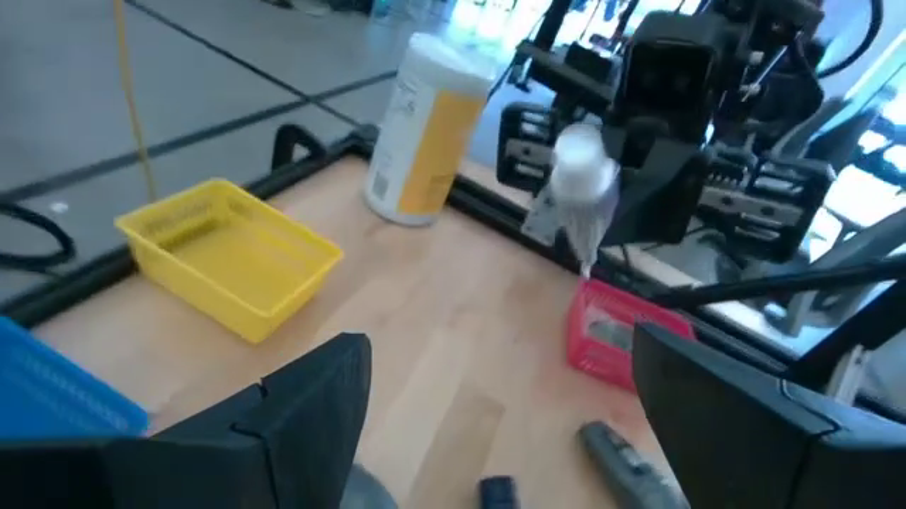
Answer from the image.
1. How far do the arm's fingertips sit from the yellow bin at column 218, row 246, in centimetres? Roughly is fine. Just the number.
42
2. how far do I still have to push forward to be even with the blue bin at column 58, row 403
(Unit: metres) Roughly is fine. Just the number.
0.14
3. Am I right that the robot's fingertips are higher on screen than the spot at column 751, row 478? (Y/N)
Y
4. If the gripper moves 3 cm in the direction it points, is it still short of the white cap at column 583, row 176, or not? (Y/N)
Y
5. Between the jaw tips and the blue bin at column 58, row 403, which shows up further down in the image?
the blue bin at column 58, row 403
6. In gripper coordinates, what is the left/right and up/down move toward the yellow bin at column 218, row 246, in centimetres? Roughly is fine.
left by 25, down by 9
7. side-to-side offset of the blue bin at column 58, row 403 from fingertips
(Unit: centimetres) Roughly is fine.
left by 26
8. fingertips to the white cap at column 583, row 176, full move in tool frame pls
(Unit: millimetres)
right by 35, up by 27, forward by 68
